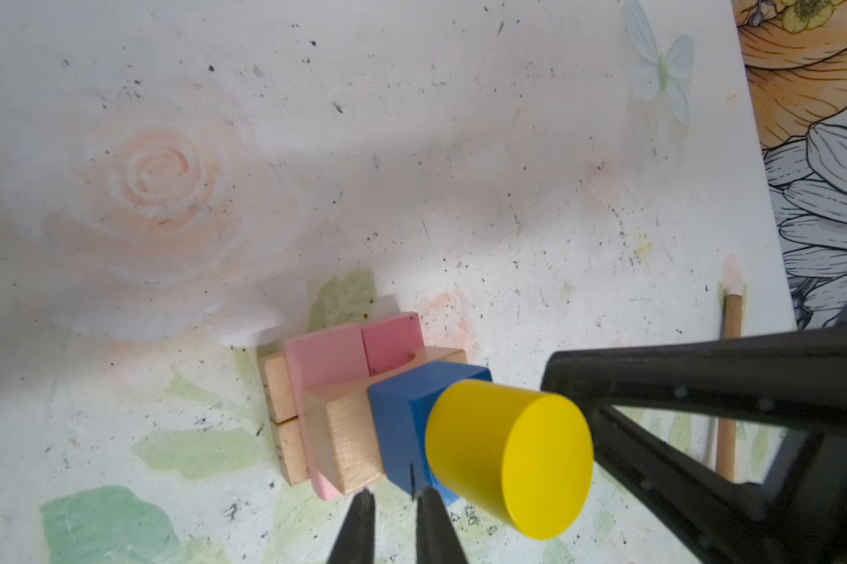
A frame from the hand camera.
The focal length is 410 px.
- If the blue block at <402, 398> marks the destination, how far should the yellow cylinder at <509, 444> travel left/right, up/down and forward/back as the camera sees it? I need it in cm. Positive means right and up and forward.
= [-2.3, 0.2, 3.0]
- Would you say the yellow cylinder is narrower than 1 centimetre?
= No
